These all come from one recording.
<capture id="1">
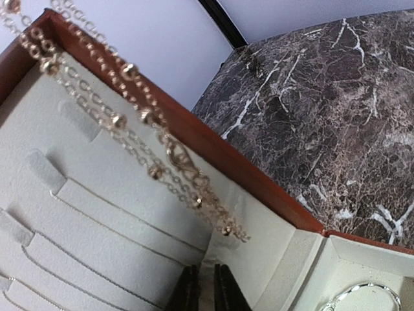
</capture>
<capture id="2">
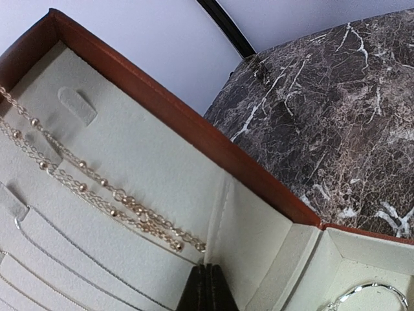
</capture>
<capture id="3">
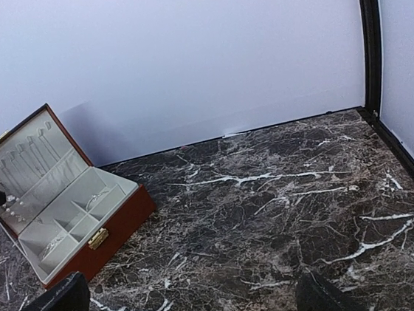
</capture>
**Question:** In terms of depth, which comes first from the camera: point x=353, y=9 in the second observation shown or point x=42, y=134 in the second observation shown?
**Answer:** Point x=42, y=134 in the second observation shown.

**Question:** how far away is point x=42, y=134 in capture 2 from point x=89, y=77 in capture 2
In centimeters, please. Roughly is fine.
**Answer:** About 3 centimeters.

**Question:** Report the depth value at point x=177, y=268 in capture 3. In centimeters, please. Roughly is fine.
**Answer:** About 33 centimeters.

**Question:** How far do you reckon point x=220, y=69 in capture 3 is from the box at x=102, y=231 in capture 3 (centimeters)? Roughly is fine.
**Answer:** About 38 centimeters.

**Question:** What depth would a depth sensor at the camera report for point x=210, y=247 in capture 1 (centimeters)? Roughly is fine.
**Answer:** About 10 centimeters.

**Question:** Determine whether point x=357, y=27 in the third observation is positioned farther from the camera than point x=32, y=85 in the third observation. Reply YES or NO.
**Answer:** NO.

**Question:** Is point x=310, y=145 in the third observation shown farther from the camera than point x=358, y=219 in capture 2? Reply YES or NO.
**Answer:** YES.

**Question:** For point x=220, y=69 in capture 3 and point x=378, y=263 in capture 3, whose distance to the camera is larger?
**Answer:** Point x=220, y=69 in capture 3.

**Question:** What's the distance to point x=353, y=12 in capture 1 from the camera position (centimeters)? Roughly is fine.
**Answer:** About 33 centimeters.

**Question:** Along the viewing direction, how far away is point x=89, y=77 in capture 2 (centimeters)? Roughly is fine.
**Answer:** About 9 centimeters.

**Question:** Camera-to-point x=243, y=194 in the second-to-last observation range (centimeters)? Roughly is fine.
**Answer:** About 11 centimeters.

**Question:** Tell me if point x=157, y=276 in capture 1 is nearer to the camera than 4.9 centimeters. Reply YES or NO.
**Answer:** NO.

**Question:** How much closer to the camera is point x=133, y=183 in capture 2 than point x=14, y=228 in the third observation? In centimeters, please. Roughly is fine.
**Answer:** 29 centimeters.

